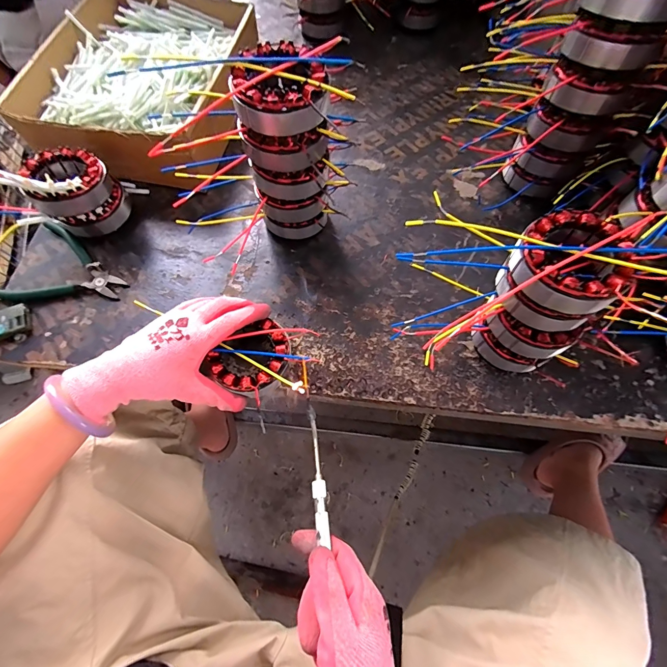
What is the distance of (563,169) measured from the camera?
1.443 ft

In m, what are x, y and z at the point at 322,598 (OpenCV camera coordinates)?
(-0.008, 0.189, 0.245)

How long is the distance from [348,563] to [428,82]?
0.71 metres

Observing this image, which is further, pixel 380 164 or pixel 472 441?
pixel 472 441

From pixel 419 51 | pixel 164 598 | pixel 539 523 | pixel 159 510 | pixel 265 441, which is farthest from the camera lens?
pixel 265 441

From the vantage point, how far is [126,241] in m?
0.45

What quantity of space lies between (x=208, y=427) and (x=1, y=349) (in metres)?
0.37

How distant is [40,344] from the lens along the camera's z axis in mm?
393

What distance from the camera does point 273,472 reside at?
86.5 cm

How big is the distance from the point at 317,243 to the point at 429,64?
17.41 inches

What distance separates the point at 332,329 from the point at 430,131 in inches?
15.16

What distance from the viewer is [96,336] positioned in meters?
0.40

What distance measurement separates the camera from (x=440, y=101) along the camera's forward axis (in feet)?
1.91

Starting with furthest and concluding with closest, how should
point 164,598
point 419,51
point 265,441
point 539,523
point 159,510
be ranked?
point 265,441 > point 419,51 > point 539,523 > point 159,510 > point 164,598

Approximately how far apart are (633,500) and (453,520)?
427mm

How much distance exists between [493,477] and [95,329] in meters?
0.87

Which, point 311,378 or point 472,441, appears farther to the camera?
point 472,441

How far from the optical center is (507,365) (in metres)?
0.37

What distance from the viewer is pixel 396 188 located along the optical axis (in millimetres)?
499

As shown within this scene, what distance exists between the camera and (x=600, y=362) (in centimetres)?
39.6

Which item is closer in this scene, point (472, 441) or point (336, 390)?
point (336, 390)

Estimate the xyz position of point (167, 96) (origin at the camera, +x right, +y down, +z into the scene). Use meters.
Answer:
(-0.211, -0.302, 0.437)

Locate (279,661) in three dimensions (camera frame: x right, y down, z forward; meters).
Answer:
(-0.057, 0.347, 0.364)
